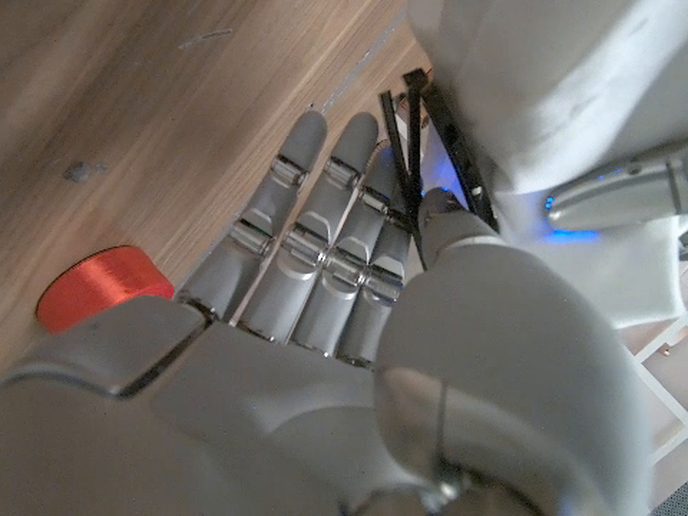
[request] Which one is deeper in the image, the table at (37, 129) or the reel at (102, 284)?
[reply] The reel.
[request] Please tell me the depth of pixel (105, 172) as seen from the camera. [cm] Roughly is fine.
[reply] About 20 centimeters.
[request] what is distance of pixel (366, 271) to the camera
[cm] Roughly is fine.
[reply] About 12 centimeters.
[request] Which is the more distant of pixel (156, 228) and pixel (85, 37)?
[reply] Pixel (156, 228).
[request] Say how far pixel (138, 278) is from the table at (37, 129). [cm] Roughly is fine.
[reply] About 13 centimeters.
[request] Which one's further back, pixel (138, 278) or pixel (168, 389)?
[reply] Pixel (138, 278).
